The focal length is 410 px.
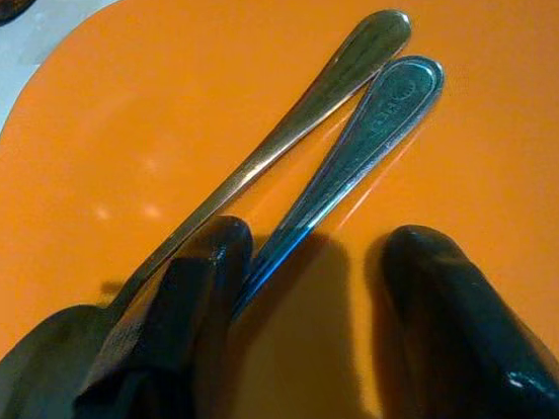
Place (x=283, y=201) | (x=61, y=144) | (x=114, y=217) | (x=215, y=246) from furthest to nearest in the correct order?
(x=61, y=144) → (x=114, y=217) → (x=283, y=201) → (x=215, y=246)

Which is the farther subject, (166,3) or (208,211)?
(166,3)

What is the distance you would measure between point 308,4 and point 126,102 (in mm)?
76

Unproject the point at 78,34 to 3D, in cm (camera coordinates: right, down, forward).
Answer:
(-8.7, -7.6, 17.6)

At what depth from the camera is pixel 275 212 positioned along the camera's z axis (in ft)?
0.378

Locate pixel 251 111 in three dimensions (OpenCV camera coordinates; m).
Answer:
(-0.009, -0.032, 0.133)

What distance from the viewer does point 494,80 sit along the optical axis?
4.14 inches

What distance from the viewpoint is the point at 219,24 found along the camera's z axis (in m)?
0.153

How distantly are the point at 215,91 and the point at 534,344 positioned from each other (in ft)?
0.387

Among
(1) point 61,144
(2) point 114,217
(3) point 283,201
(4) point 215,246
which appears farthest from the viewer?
(1) point 61,144

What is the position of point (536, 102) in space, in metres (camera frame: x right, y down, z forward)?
(0.063, -0.026, 0.100)

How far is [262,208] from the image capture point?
4.61 inches

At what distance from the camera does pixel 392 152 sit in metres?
0.109

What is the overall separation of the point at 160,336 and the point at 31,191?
0.121m

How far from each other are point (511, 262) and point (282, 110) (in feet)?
0.251

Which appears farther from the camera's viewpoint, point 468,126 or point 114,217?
point 114,217

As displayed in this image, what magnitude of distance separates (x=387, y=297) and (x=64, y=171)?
0.411ft

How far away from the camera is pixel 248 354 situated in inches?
3.99

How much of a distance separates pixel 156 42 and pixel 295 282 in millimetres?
115

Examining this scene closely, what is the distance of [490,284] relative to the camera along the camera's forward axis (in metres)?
0.078

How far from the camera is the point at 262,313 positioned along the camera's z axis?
105mm

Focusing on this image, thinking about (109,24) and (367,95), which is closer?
(367,95)

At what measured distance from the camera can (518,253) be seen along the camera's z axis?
0.288 feet
